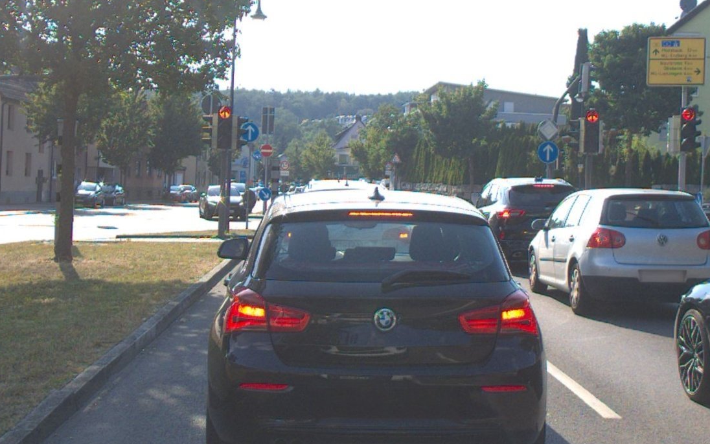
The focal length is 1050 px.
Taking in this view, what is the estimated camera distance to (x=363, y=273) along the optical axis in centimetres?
503

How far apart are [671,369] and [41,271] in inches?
402

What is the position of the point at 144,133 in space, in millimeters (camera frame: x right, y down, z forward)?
(-15437, -6200, 76332)

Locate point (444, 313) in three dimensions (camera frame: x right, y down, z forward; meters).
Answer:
(0.41, 0.41, 4.92)

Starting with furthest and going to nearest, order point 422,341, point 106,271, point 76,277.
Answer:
point 106,271 > point 76,277 > point 422,341

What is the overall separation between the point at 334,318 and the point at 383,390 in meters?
0.40

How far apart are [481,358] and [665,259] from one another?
25.5ft

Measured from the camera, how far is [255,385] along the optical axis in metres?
4.87

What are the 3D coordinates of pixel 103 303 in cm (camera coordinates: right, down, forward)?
(-283, 87, 1177)

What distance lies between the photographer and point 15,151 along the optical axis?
62980mm

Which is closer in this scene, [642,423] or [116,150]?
[642,423]

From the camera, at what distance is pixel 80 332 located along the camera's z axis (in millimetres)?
9429

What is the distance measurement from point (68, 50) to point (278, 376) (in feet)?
49.7

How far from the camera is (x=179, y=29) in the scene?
1676 centimetres

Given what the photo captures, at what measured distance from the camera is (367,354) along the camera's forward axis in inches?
191

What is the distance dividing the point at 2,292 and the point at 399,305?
9342 millimetres

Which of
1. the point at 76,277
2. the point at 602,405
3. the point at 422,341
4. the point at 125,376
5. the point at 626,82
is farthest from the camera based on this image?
the point at 626,82

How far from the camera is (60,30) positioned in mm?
16176

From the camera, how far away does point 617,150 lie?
6298cm

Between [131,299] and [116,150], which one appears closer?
[131,299]

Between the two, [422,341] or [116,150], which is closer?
[422,341]

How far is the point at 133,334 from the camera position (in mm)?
9496

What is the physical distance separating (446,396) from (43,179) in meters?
67.1
